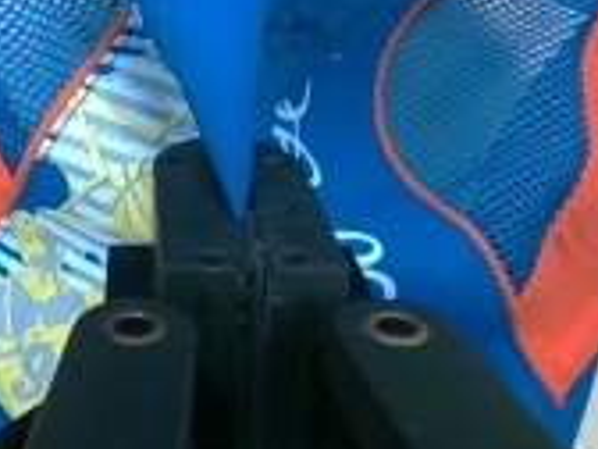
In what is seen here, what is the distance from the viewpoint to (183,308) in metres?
0.08

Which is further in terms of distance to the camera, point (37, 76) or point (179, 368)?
point (37, 76)

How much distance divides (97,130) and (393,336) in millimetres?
84

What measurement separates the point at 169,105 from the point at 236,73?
0.130 ft

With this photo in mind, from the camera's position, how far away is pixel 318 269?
8.3cm

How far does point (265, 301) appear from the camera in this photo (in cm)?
8.3

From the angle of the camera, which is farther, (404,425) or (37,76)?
(37,76)

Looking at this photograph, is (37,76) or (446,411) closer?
(446,411)

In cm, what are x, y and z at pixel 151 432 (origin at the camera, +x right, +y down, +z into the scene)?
(-1.1, 1.5, 5.8)

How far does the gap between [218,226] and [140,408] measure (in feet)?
0.11

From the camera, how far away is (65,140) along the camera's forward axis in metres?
0.14

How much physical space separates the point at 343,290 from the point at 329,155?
0.07 meters

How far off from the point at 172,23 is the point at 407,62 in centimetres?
7.0

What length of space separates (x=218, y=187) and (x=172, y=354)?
37 millimetres

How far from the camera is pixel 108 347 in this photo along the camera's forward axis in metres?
0.07

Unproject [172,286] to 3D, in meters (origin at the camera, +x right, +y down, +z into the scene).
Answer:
(-0.013, 0.006, 0.081)

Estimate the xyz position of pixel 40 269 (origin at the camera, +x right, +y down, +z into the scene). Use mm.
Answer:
(-48, 9, 140)

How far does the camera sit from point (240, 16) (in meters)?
0.10

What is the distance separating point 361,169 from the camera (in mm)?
154

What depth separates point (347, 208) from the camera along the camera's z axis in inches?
5.95

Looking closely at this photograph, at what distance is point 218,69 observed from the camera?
102 millimetres
